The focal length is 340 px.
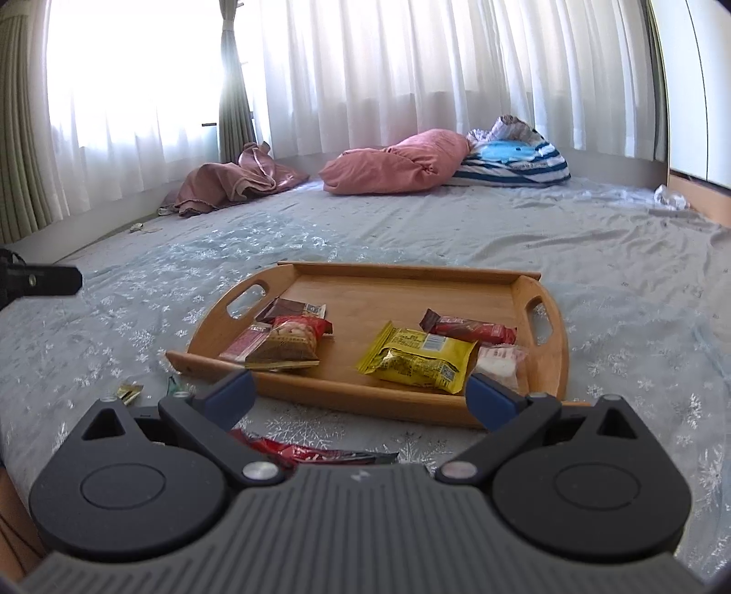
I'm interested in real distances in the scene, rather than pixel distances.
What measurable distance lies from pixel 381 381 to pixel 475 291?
0.194 m

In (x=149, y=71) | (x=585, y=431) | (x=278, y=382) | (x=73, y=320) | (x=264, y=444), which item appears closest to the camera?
(x=585, y=431)

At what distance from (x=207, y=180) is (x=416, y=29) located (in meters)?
1.220

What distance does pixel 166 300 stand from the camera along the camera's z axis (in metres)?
0.466

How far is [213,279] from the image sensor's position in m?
0.507

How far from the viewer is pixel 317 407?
0.263 metres

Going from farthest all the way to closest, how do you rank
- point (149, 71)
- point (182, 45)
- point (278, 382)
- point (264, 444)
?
point (182, 45) > point (149, 71) > point (278, 382) > point (264, 444)

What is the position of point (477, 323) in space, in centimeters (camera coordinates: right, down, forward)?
(11.1, 3.1, 31.7)

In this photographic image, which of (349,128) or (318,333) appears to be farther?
(349,128)

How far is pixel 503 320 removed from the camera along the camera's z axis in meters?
0.346

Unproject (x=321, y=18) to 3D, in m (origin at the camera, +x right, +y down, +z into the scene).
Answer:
(-0.216, -1.436, 1.366)

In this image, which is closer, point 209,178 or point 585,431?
point 585,431

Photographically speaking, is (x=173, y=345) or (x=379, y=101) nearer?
(x=173, y=345)

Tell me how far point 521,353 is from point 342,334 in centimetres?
17.8

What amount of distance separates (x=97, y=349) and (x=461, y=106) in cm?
166.4

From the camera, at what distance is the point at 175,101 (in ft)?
4.348

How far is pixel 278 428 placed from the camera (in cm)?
24.4

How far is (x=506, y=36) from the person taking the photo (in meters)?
1.162

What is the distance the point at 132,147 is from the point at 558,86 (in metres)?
1.976

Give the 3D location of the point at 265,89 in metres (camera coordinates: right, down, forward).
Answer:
(-0.553, -1.142, 1.636)

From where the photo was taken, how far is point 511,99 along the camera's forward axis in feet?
4.367

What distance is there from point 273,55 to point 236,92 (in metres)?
0.304

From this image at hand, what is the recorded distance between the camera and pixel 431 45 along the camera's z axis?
51.77 inches
